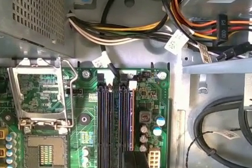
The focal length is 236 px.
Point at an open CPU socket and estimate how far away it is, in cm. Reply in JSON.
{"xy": [46, 154], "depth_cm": 23.1}
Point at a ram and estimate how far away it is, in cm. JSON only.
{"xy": [132, 121], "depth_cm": 21.7}
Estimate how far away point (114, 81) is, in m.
0.215
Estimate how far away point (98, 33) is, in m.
0.219
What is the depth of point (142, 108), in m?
0.225
